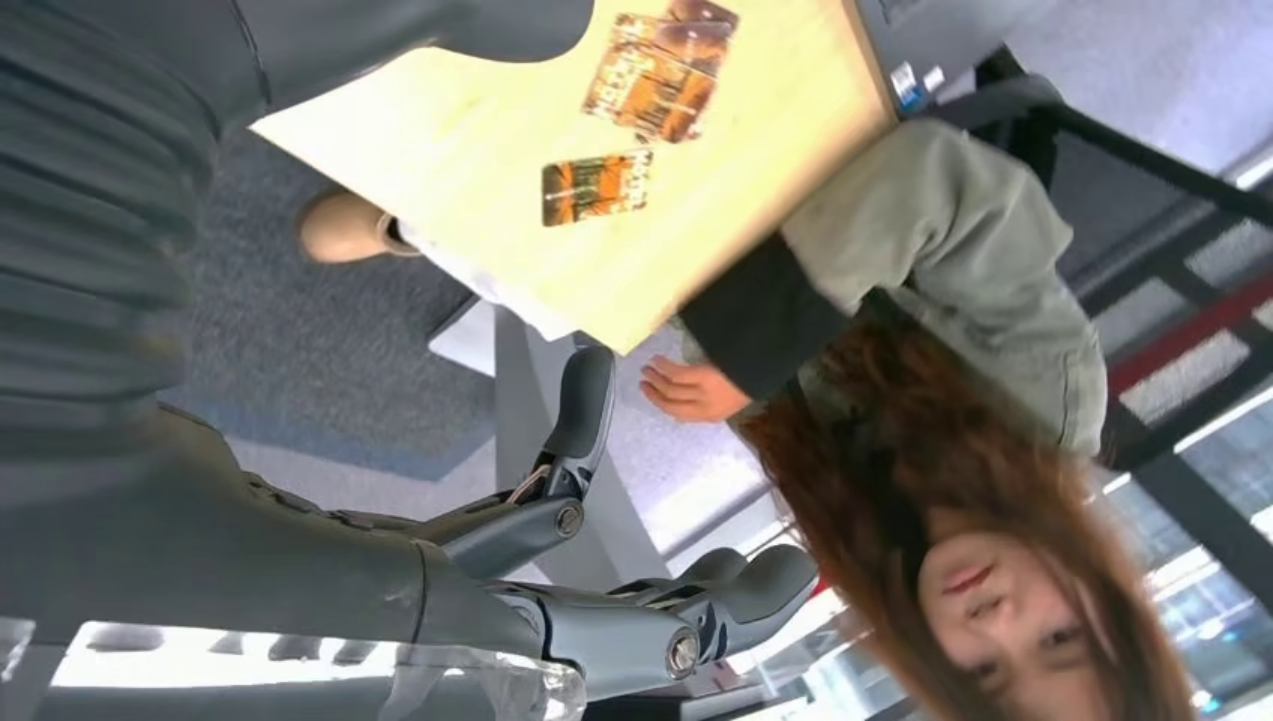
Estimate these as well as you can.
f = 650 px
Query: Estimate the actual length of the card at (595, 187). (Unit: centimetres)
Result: 8.2
